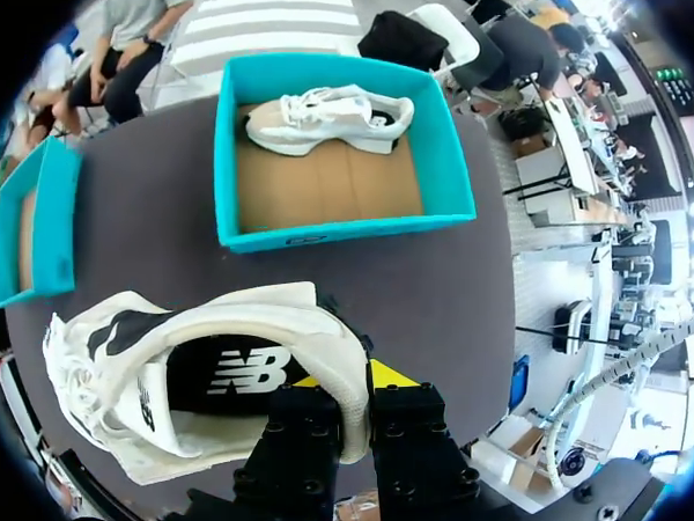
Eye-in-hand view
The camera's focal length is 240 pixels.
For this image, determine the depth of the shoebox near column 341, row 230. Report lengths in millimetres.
Somewhere near 297 mm.

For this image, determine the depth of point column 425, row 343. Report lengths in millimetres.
Somewhere near 477 mm.

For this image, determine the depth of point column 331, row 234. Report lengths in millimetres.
Somewhere near 324 mm.

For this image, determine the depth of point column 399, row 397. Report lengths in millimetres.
Somewhere near 80 mm.

